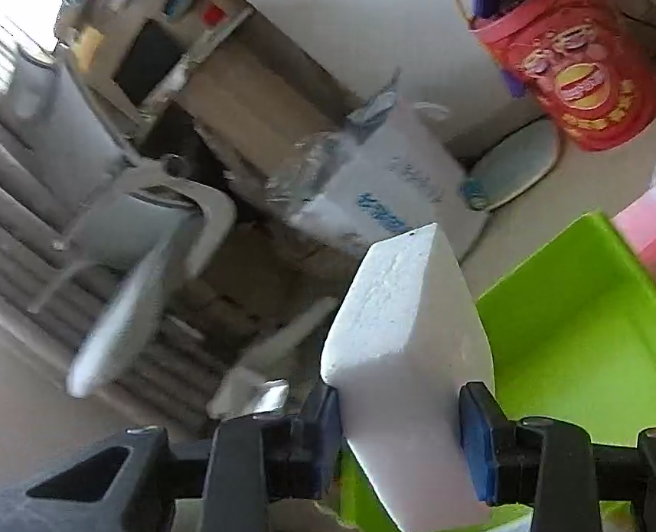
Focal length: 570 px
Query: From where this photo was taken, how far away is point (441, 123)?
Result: around 54.7 in
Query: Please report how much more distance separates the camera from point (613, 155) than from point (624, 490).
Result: around 35.7 in
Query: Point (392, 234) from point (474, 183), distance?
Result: around 10.0 in
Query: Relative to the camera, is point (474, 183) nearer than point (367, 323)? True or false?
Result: false
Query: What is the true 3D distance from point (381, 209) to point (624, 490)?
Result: around 43.4 in
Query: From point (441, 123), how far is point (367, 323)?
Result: around 52.6 in
